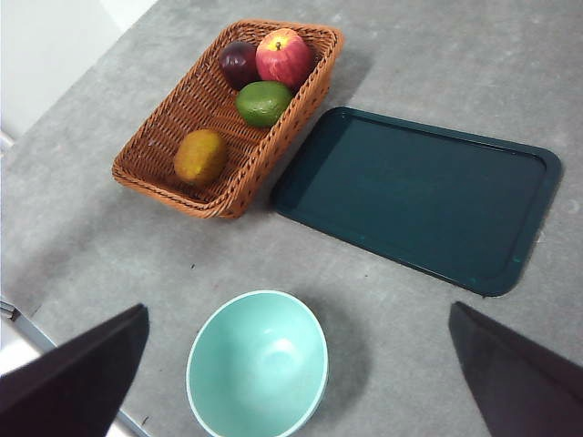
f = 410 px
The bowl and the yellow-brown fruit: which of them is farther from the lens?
yellow-brown fruit

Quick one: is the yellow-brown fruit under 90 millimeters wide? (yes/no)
yes

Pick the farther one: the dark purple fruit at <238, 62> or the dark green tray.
dark purple fruit

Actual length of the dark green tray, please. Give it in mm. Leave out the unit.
268

